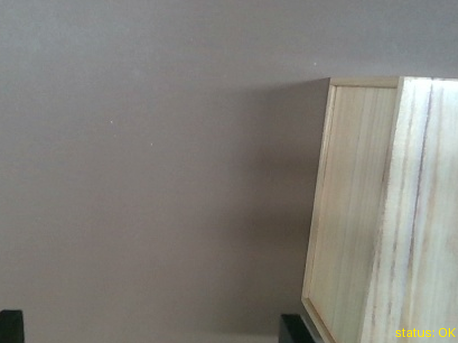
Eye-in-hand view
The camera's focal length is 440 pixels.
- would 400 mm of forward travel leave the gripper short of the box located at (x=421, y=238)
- no
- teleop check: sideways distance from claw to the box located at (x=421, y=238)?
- 260 mm to the right
